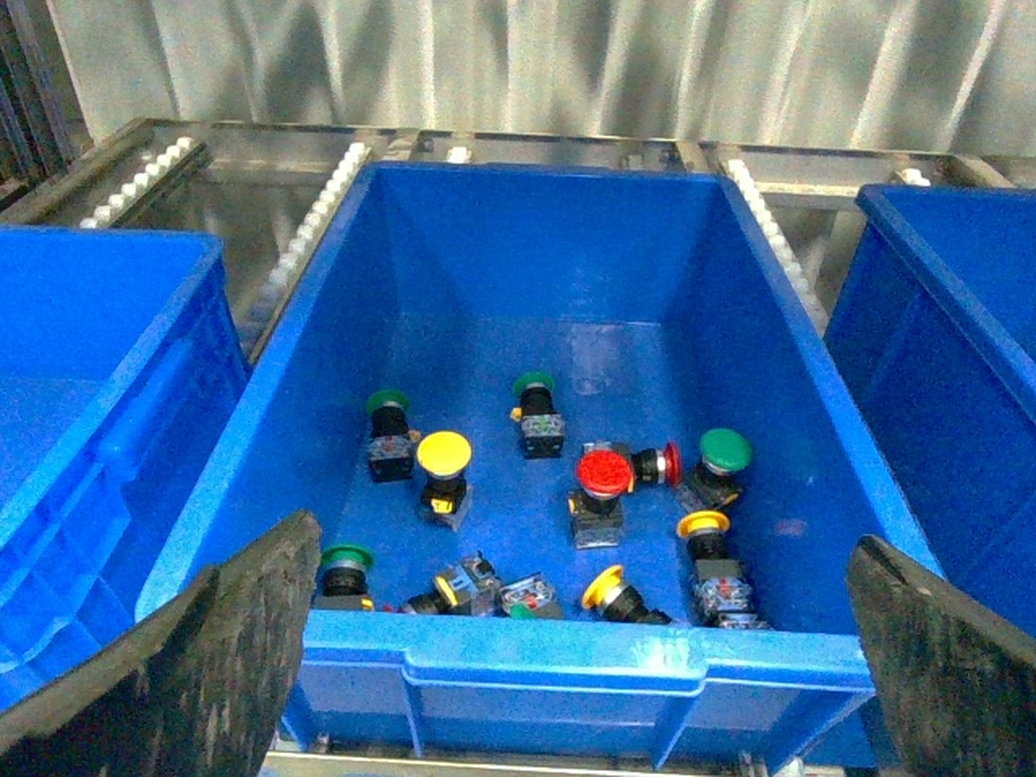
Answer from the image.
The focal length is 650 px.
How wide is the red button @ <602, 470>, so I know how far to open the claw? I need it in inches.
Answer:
1.6
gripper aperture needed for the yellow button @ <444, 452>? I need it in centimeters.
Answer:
3.8
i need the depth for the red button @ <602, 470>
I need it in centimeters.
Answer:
46.7
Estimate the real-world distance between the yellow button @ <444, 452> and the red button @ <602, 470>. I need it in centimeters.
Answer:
11.6
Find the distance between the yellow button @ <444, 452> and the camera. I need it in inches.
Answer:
18.7
